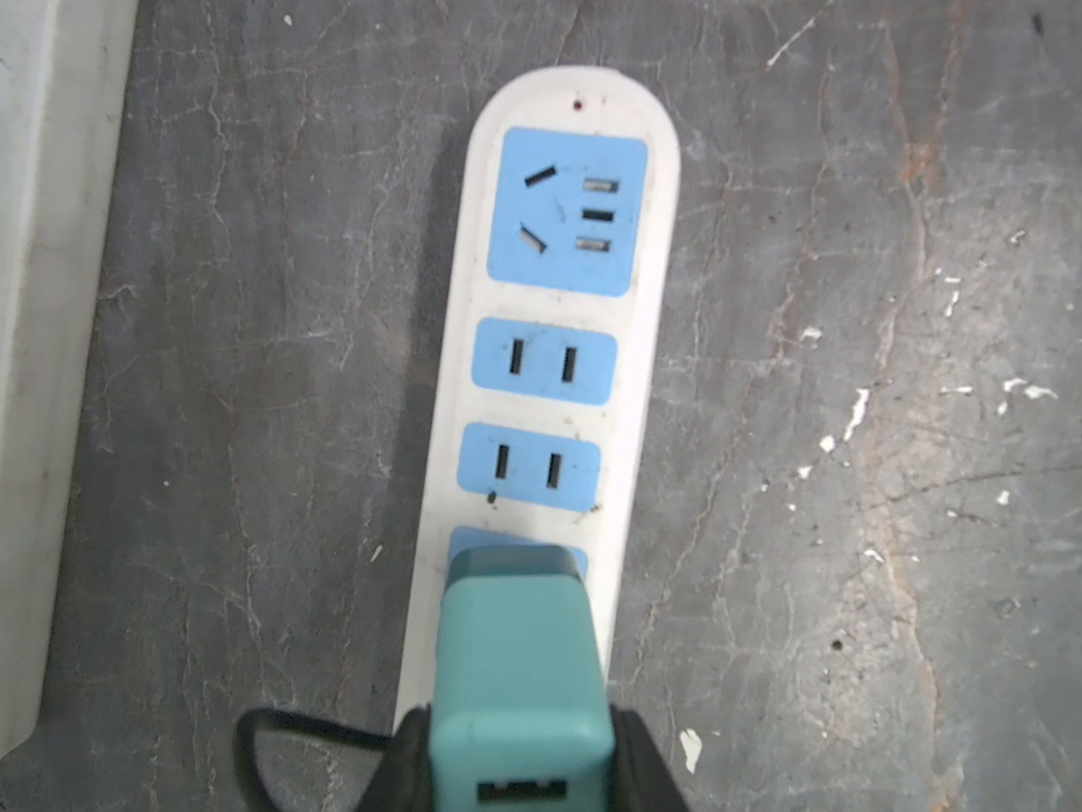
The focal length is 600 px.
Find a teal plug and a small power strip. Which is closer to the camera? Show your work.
Teal plug: pixel (521, 726), depth ≈ 7.9 cm
Small power strip: pixel (568, 197), depth ≈ 13.9 cm
Compare the depths: 7.9 < 13.9
Closer: teal plug
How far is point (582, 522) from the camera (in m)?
0.141
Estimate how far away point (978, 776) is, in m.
0.158
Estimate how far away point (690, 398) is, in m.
0.165
